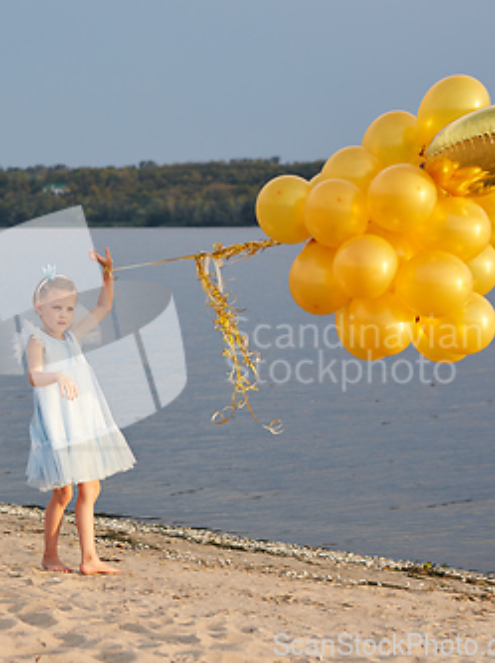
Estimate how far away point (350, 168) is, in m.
5.129
